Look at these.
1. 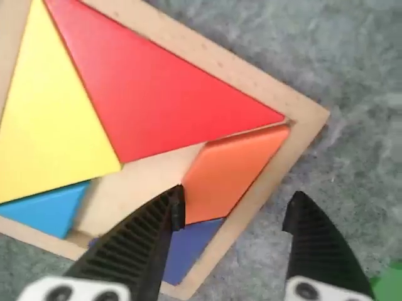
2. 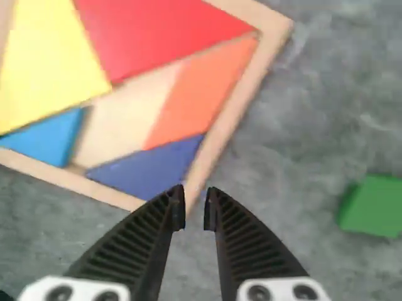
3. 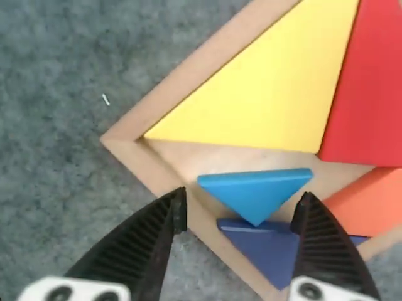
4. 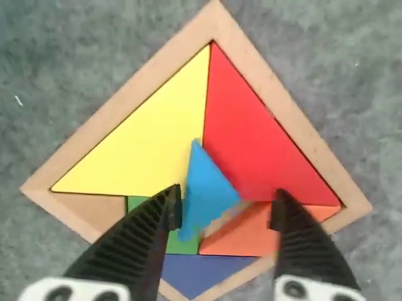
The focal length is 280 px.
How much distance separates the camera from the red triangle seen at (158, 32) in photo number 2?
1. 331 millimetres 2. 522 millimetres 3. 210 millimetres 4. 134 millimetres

4.

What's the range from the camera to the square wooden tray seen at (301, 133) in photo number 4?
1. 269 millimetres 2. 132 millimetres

2.

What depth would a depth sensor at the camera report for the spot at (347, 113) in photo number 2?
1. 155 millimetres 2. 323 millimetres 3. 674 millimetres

1.

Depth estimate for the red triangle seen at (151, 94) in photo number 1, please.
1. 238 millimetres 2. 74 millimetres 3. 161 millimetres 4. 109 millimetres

4.

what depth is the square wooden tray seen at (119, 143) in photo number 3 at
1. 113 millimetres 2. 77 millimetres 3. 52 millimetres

1.

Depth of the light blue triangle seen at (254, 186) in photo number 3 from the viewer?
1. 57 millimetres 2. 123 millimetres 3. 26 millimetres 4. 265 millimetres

2.

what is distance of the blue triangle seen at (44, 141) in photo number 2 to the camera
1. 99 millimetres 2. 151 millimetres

2.

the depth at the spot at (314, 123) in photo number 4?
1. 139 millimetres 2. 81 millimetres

1.

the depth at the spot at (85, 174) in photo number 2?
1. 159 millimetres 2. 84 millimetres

1.

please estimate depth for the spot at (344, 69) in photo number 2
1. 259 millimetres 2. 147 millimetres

2.

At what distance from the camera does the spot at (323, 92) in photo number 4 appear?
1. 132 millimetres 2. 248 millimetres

1.

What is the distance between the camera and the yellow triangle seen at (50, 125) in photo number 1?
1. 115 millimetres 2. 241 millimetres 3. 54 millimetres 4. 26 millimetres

1.

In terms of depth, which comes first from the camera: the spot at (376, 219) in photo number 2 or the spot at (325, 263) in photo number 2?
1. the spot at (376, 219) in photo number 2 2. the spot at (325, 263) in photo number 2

1.

